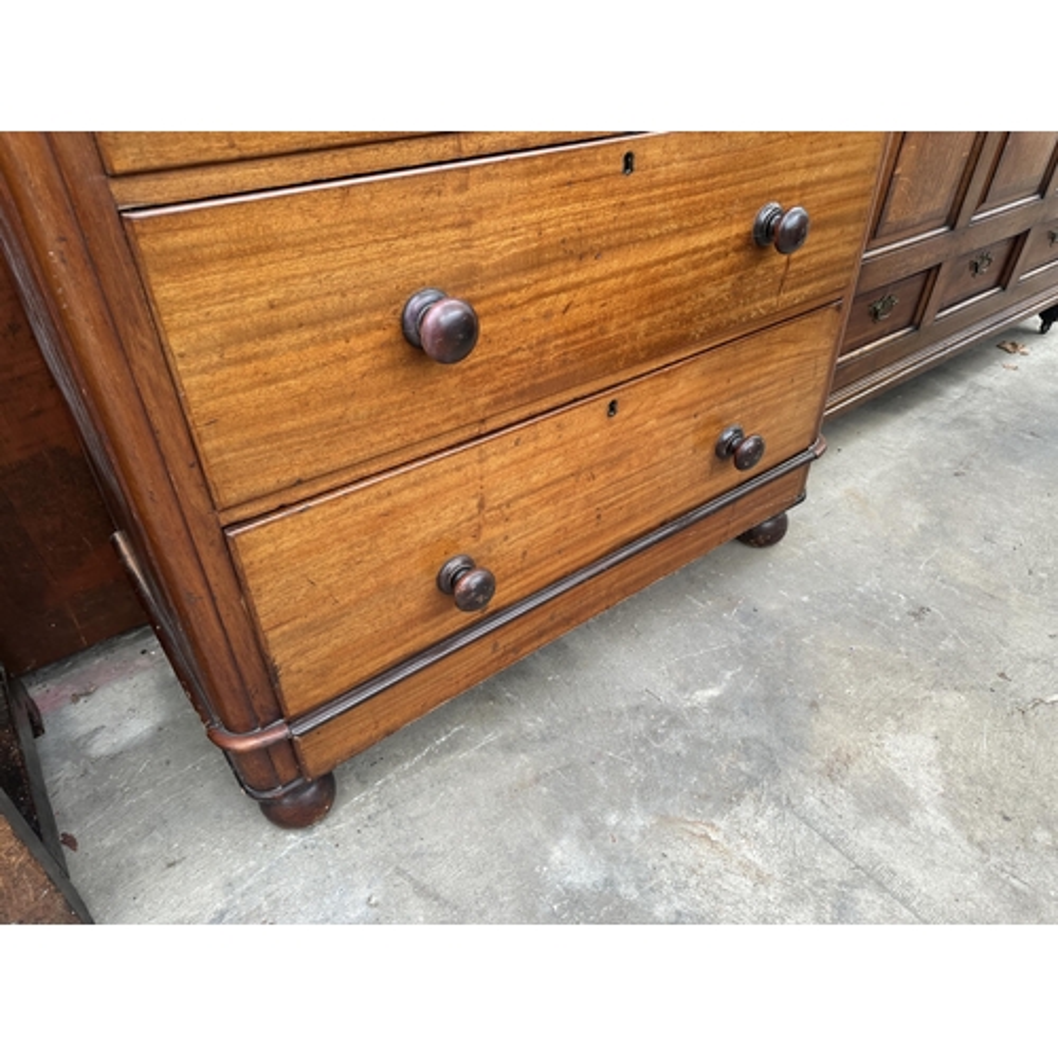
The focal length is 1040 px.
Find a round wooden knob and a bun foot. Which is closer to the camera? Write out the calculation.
Round wooden knob: at (441, 326), depth: about 92.8 cm
Bun foot: at (301, 805), depth: about 124.7 cm
Depths: 92.8 < 124.7
Closer: round wooden knob
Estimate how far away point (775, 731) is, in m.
1.418
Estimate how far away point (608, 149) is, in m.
1.026
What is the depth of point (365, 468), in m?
1.028
